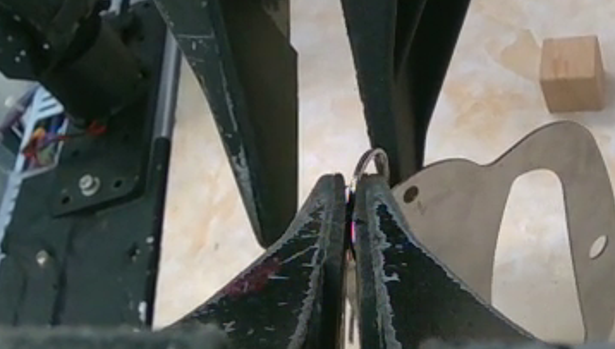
In this image, the depth of pixel (387, 198) is roughly 5.0 inches.
In this image, the depth of pixel (205, 116) is roughly 20.7 inches.
In this image, the depth of pixel (399, 191) is roughly 6.5 inches.
In this image, the depth of pixel (330, 313) is roughly 3.3 inches.
